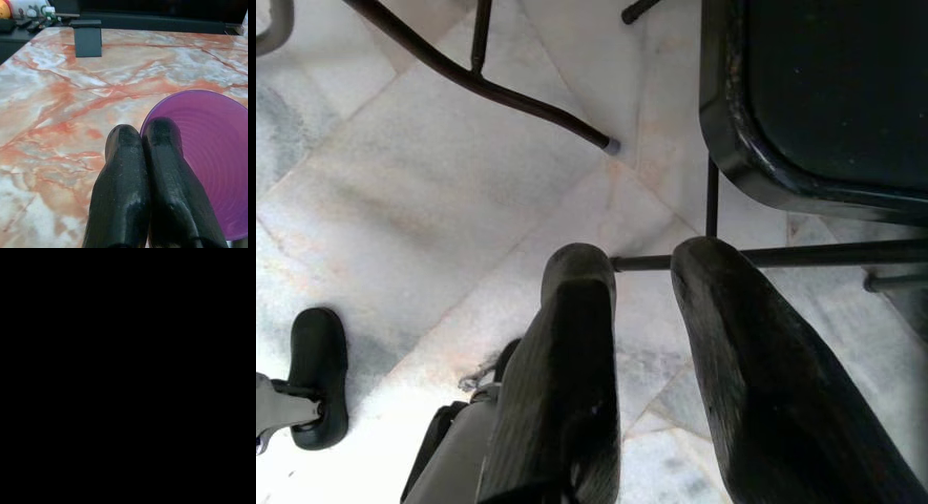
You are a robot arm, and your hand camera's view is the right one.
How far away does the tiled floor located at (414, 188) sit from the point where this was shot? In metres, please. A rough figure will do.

0.66 metres

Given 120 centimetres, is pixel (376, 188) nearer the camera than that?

yes

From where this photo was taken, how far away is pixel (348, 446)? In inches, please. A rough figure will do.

24 inches

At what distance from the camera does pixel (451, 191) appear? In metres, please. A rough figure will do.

0.66 metres

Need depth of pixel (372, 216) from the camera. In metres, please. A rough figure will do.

0.65 metres

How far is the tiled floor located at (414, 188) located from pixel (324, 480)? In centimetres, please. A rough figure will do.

45 centimetres

